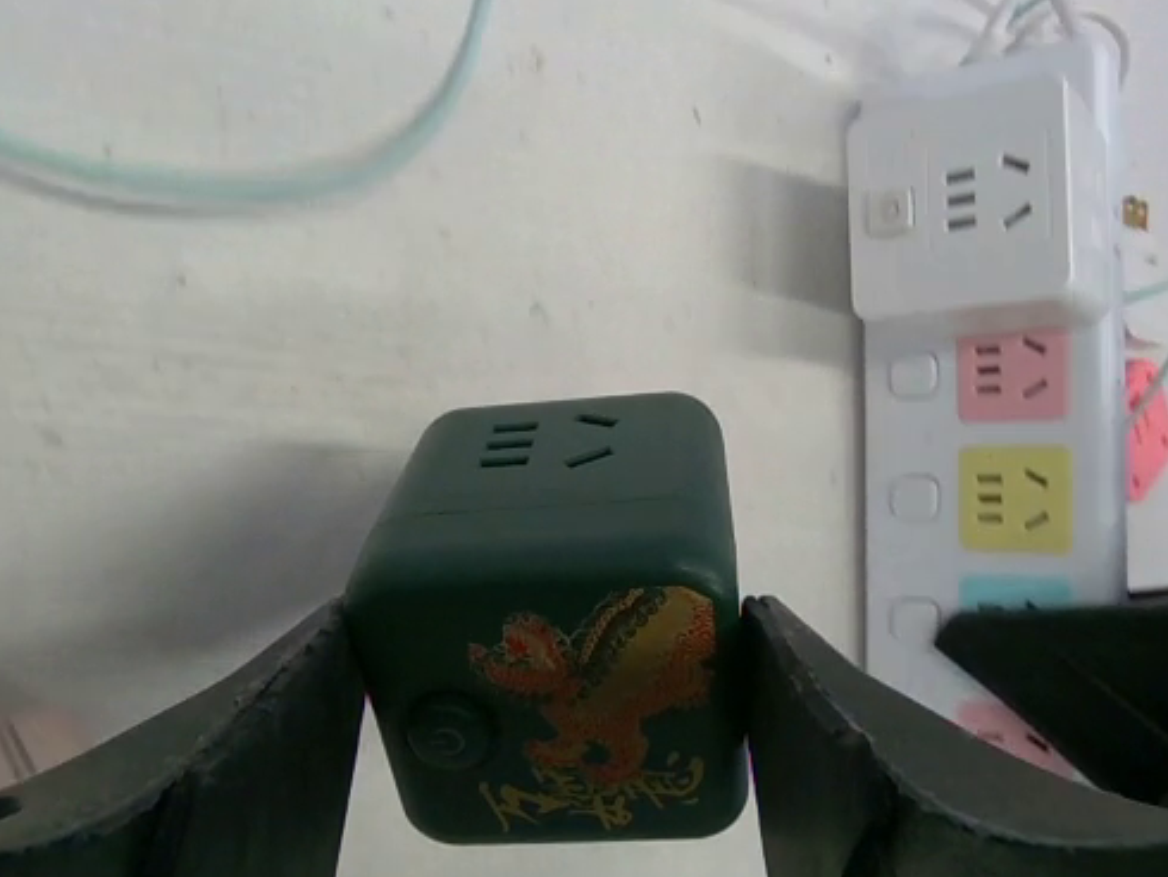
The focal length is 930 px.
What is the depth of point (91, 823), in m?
0.07
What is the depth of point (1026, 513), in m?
0.29
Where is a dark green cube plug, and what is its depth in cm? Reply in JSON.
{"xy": [539, 608], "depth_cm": 12.3}
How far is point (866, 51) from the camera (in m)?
0.34
